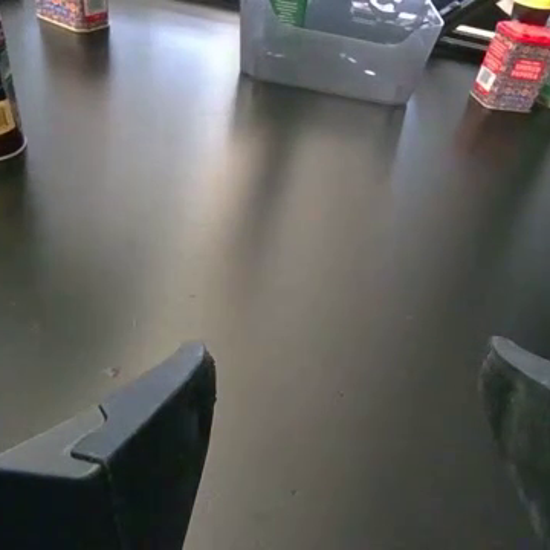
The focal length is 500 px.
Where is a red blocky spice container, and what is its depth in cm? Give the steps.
Position in the image: (526, 45)
Opposite edges: (486, 55), (544, 79)
Apparent span = √((544 - 486)² + (79 - 55)²) = 63 px
True span ≈ 8.1 cm
Depth = focal length · true span / apparent span = 500 · 8.1 / 63 = 64.3 cm
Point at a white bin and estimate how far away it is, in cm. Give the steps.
Position in the image: (359, 67)
Opposite edges: (242, 52), (430, 52)
Apparent span = 430 - 242 = 188 px
True span ≈ 20.8 cm
Depth = focal length · true span / apparent span = 500 · 20.8 / 188 = 55.3 cm
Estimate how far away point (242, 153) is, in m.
0.45
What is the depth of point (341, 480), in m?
0.24
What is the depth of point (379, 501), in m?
0.23
